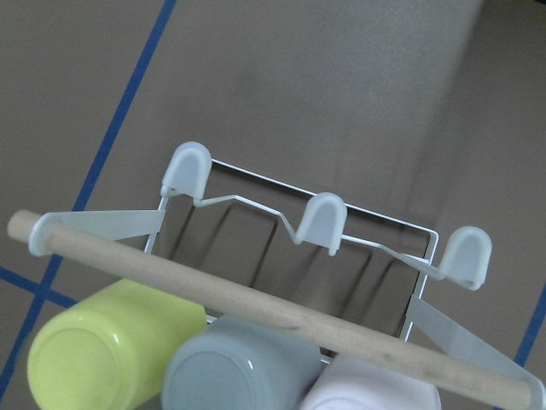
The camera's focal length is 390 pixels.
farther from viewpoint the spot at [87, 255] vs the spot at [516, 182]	The spot at [516, 182].
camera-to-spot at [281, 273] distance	34.0 cm.
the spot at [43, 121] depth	35.0 cm.
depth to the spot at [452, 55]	34.1 cm.
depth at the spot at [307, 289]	33.9 cm.
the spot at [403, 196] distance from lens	34.0 cm.
